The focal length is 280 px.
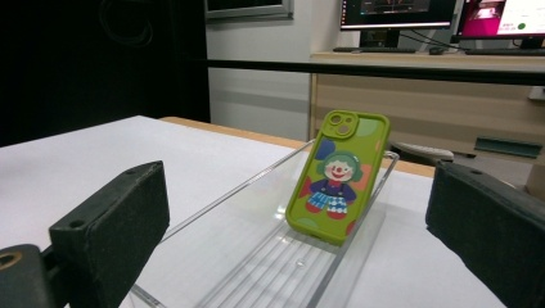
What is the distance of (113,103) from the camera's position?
59.61 inches

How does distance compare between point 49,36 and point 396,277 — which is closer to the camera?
point 396,277

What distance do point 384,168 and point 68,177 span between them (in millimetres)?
430

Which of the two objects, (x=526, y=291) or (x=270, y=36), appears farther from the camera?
(x=270, y=36)

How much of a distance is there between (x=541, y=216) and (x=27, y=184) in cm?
51.8

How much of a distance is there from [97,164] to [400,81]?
1.300m

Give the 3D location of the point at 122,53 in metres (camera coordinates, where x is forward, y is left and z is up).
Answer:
(1.493, 0.802, 0.540)

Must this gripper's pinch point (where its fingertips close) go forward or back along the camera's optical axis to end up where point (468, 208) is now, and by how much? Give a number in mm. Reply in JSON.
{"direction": "back", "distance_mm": 36}

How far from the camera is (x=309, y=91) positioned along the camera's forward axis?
1575mm

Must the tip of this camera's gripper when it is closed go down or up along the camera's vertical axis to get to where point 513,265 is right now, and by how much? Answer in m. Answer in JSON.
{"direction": "down", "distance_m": 0.019}

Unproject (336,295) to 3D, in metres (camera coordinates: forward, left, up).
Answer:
(0.167, -0.039, -0.086)

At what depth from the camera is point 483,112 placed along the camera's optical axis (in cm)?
118.3

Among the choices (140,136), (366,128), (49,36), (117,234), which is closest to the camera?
(117,234)

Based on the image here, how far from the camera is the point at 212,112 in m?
2.014

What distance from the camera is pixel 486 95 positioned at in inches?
45.62

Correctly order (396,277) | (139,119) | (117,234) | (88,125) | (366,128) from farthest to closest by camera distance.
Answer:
(88,125) > (139,119) > (366,128) > (396,277) > (117,234)

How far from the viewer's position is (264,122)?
1.803m

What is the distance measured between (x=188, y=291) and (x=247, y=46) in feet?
5.367

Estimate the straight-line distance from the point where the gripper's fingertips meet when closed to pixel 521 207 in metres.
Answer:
0.069

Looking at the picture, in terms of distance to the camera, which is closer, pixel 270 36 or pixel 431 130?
pixel 431 130

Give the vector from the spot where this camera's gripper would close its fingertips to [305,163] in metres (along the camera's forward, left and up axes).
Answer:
(0.199, -0.029, -0.005)

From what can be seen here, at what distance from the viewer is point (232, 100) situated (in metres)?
1.887

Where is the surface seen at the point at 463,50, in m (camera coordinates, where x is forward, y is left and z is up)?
(1.531, -1.060, 0.569)

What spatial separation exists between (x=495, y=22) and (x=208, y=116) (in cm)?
156.9

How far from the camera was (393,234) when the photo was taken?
282mm

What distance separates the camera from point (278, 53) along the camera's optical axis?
5.151 ft

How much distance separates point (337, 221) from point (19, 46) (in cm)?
148.7
